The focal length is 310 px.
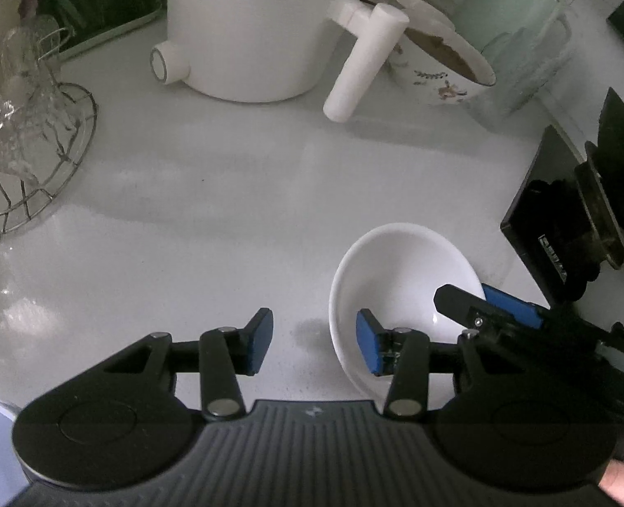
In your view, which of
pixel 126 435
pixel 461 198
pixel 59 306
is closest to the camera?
pixel 126 435

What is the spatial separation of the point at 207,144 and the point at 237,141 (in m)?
0.03

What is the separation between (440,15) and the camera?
1.172ft

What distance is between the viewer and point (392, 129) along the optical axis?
294 millimetres

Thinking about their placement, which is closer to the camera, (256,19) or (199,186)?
(256,19)

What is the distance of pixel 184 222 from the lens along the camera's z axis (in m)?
0.20

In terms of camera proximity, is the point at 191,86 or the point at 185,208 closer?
the point at 185,208

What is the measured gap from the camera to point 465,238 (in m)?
0.27

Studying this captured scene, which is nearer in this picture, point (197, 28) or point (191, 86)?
point (197, 28)

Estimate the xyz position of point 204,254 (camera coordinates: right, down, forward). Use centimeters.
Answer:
(-7.1, 0.1, 19.7)

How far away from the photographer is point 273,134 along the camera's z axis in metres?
0.25

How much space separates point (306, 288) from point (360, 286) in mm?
36

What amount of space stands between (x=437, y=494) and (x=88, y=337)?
0.20 meters

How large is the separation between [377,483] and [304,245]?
186 mm

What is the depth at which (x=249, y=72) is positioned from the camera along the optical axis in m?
0.21

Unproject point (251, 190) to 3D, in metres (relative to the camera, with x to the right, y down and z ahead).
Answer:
(-0.045, -0.046, 0.223)

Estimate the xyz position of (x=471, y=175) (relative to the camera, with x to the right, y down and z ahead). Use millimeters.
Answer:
(180, -88, 310)

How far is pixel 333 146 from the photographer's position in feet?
0.85

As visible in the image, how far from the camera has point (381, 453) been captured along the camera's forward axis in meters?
0.05

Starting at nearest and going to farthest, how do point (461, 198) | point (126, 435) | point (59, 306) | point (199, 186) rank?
point (126, 435) → point (59, 306) → point (199, 186) → point (461, 198)

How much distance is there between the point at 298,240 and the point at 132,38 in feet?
1.01

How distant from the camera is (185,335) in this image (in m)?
0.17

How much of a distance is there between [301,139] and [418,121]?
152mm
